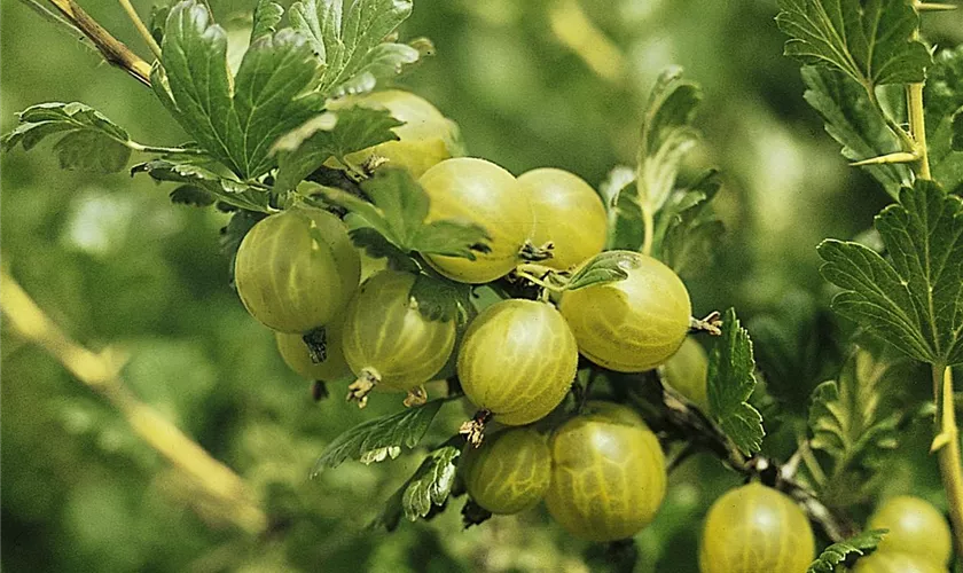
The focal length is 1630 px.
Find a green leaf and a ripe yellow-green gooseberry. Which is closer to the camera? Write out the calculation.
Green leaf: at (408, 217), depth ≈ 21.8 cm
Ripe yellow-green gooseberry: at (605, 473), depth ≈ 24.4 cm
Comparison: 21.8 < 24.4
Closer to the camera: green leaf
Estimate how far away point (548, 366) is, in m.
0.231
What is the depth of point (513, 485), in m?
0.240
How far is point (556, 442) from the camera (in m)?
0.250
